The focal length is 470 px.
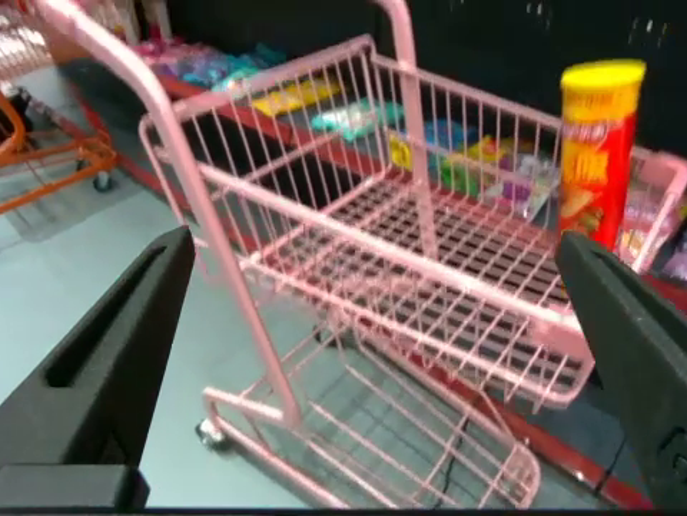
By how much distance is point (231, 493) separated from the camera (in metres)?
0.91

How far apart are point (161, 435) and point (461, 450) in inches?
25.47

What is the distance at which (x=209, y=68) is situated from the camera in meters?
1.23

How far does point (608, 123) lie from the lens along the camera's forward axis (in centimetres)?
42.1

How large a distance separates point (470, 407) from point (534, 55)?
2.293 feet

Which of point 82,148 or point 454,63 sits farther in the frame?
point 82,148

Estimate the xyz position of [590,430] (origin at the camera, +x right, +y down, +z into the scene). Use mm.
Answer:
(499, 348, 918)

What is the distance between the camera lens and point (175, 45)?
141.2 cm

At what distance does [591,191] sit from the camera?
46.1cm

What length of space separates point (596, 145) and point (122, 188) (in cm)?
165.5

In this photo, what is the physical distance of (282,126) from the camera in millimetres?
1040

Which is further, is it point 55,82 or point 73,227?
point 55,82

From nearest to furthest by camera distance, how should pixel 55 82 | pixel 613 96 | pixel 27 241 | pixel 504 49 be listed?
pixel 613 96, pixel 504 49, pixel 27 241, pixel 55 82

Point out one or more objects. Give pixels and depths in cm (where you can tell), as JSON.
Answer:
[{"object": "cart", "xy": [315, 215]}, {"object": "can", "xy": [598, 144], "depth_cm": 43.2}]

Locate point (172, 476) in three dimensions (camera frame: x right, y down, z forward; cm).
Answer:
(-35.1, 45.1, 94.1)

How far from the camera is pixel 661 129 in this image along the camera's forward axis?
81.3 centimetres

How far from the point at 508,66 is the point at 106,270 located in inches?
48.32

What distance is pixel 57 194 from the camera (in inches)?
67.17
